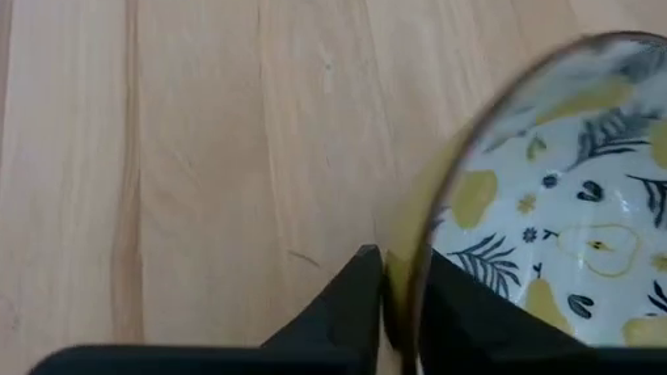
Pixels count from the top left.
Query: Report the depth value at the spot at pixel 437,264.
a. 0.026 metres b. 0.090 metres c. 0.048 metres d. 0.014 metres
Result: b
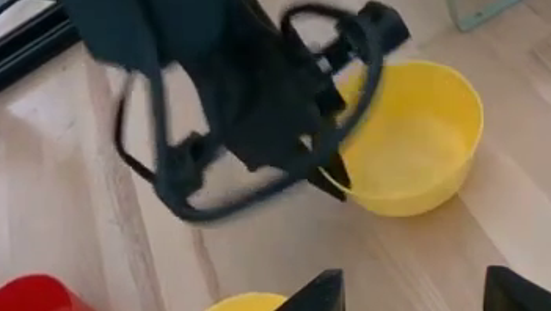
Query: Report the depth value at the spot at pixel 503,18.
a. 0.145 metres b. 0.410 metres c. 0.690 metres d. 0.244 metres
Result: b
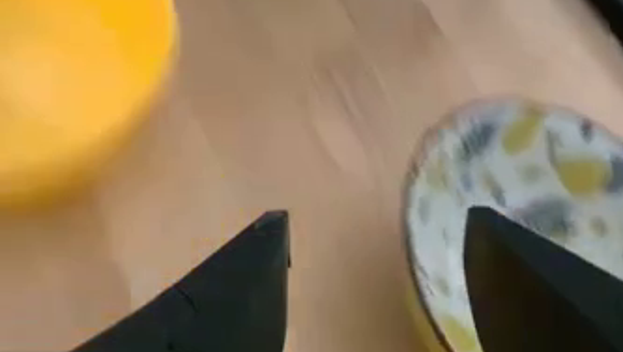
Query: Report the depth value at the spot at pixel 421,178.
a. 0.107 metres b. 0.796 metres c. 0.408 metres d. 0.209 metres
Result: d
